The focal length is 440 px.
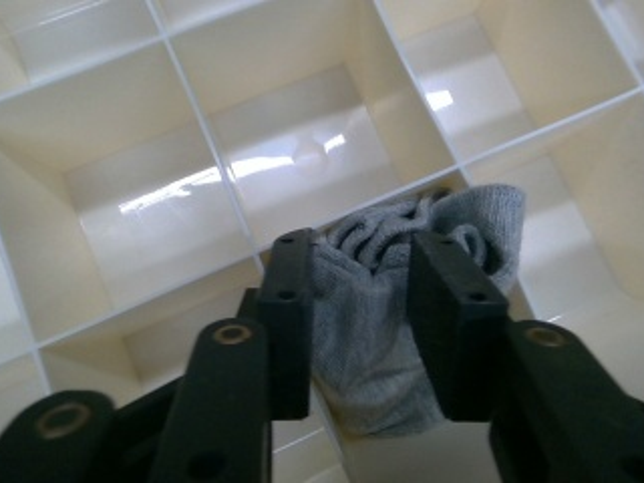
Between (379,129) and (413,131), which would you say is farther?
(379,129)

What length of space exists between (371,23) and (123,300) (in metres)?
0.12

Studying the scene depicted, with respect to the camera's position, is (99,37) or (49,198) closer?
(49,198)

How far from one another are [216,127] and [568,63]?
0.394ft

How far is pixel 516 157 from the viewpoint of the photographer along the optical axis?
140 millimetres

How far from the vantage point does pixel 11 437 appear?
0.05 m

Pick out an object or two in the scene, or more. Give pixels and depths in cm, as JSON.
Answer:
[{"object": "crumpled grey cloth", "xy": [471, 216], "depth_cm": 9.1}]

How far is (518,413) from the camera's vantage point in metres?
0.06

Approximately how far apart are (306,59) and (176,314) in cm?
10.0

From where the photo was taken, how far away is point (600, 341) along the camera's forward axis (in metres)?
0.14

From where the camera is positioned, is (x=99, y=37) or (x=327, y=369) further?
(x=99, y=37)

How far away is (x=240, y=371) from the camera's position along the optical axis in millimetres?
60

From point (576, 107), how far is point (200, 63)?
0.396 feet

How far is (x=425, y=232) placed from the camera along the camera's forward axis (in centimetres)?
9.1

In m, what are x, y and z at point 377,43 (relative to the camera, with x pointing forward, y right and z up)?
(0.129, 0.016, 0.059)

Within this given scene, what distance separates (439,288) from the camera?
76 millimetres

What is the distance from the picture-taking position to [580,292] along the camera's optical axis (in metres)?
0.16

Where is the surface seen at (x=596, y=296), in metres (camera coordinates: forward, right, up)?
(0.157, 0.099, -0.020)
